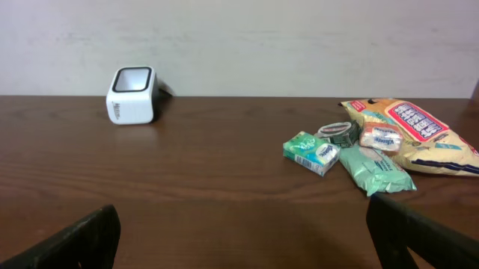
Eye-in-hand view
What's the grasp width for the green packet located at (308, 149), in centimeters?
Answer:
5.1 cm
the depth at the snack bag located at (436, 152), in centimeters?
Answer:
32.7 cm
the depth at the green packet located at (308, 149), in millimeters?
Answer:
374 mm
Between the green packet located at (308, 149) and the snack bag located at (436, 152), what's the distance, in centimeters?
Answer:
16.8 cm
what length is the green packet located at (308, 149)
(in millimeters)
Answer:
75 mm
